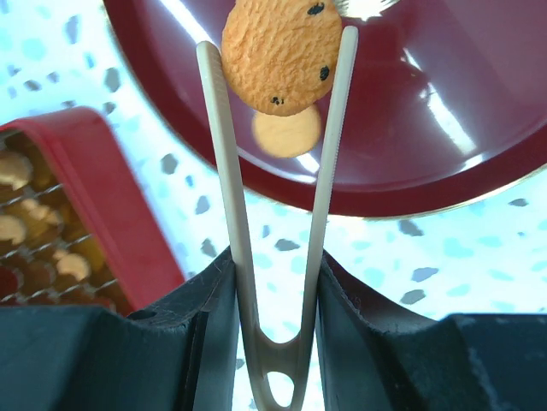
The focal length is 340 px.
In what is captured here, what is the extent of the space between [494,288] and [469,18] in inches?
7.03

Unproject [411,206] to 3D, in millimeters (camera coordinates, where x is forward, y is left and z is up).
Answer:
(206, -81, 2)

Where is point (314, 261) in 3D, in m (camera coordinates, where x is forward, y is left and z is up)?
(0.116, -0.012, -0.017)

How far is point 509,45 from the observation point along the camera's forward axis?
0.175 meters

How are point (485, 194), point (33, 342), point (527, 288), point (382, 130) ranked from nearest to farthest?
point (33, 342) < point (485, 194) < point (382, 130) < point (527, 288)

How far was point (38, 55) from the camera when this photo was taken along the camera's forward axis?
24.7 centimetres

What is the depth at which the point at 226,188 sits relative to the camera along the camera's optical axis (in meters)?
0.116

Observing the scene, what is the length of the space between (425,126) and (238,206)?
14.0 centimetres

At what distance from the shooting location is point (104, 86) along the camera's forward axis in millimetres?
245

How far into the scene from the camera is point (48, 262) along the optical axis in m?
0.283

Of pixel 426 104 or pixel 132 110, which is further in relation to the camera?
pixel 132 110

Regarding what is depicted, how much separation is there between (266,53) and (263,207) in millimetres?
157

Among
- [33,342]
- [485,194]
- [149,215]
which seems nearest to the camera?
[33,342]

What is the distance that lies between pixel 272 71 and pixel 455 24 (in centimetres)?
12.8

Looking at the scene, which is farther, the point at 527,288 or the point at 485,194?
the point at 527,288

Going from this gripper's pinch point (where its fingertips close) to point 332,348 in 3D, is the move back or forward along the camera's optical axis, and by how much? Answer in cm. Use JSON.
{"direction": "back", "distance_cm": 5.4}

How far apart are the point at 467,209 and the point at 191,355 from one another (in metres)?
0.213

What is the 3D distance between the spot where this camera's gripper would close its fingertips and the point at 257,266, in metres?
0.138

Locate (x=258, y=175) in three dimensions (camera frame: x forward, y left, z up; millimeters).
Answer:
(232, 15, 25)

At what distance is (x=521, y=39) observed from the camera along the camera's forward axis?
17.2cm

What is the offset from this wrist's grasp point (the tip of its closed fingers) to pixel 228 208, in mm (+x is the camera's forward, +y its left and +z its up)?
(-33, 17, 19)

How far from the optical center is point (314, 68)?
0.359 ft

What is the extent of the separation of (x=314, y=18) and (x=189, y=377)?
0.104m

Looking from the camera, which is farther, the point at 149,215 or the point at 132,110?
the point at 149,215

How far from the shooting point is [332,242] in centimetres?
25.6

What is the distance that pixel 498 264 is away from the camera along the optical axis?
23.1 cm

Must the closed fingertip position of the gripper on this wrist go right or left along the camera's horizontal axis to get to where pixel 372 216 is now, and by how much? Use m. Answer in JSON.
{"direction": "right", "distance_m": 0.059}
